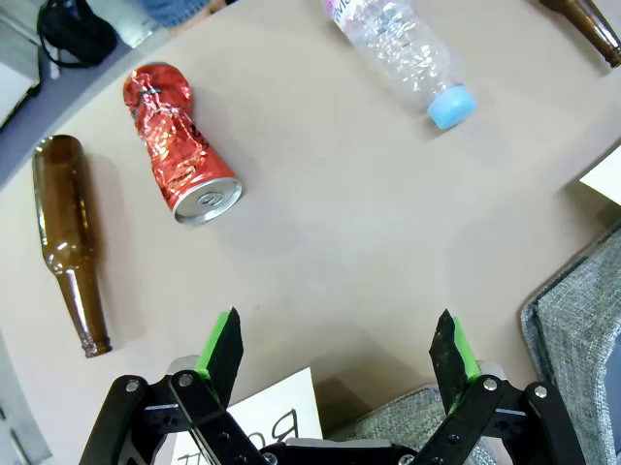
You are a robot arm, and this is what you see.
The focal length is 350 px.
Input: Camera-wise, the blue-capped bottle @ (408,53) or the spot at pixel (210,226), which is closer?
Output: The blue-capped bottle @ (408,53)
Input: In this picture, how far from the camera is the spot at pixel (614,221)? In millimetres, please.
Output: 208 mm
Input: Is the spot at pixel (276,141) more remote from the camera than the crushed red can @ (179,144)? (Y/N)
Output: Y
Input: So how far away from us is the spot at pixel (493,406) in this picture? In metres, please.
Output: 0.080 m
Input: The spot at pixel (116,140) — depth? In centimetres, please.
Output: 28.2 cm
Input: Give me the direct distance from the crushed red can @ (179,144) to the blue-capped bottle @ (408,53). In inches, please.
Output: 6.6 in
